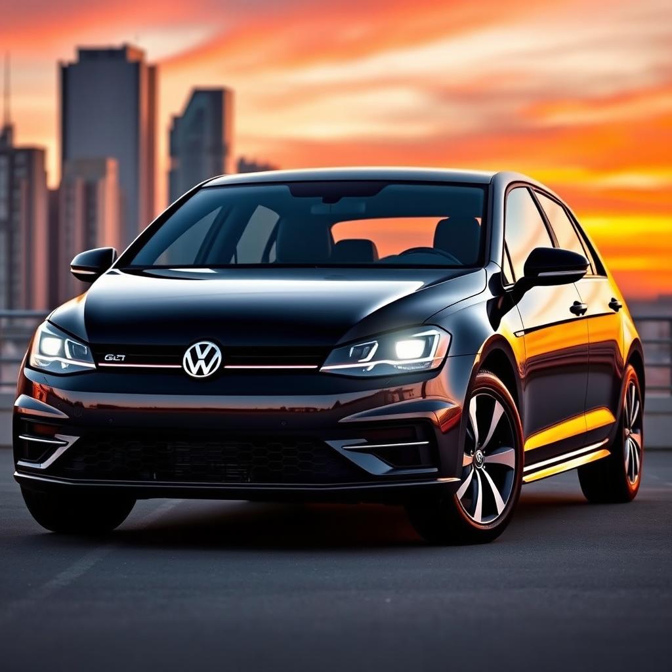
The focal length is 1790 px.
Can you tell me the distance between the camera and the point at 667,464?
586 inches

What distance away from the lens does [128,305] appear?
770 centimetres

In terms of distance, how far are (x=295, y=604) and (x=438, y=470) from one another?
1.47 m

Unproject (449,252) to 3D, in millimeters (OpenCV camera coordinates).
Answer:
(536, -391, 8430)

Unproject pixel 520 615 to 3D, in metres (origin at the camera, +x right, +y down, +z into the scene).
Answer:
(0.60, 0.91, 5.83)

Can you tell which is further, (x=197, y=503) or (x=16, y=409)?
(x=197, y=503)

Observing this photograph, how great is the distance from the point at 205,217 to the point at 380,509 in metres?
1.83

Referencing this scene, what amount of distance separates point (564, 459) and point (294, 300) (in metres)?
2.09

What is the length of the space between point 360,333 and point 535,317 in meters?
1.49

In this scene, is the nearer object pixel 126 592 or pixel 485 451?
pixel 126 592

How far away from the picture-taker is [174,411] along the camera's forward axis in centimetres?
727

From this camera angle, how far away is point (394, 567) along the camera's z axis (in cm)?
700

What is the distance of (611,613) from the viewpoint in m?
5.88

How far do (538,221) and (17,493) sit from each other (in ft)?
12.0

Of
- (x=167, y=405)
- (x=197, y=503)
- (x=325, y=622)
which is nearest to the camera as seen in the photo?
(x=325, y=622)

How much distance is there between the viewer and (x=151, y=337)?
740 cm

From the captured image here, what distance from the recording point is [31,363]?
25.5ft

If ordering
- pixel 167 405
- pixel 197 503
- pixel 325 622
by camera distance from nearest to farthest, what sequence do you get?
pixel 325 622, pixel 167 405, pixel 197 503

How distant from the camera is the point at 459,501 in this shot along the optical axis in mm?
7543

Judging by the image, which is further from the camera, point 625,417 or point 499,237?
point 625,417

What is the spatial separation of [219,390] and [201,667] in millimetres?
2349

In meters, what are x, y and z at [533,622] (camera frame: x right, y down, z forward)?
(0.63, 0.91, 5.70)

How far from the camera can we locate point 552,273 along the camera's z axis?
27.4 ft
